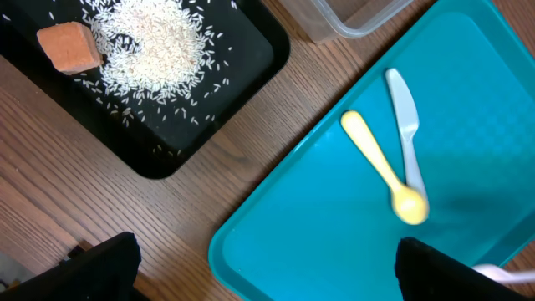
fingertip plane to the orange cube (centimetres) ... 18.1
distance, fingertips to the knife (centimetres) ... 26.5
remaining stroke from the jaw tips to the black tray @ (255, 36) (centimetres) ... 22.3
the black tray vertical alignment error from the tool axis, hand camera (centimetres; use signs: + is up) ... 5.6
vertical TCP jog to the orange cube in wrist frame (centimetres; positive means up) ... 5.7
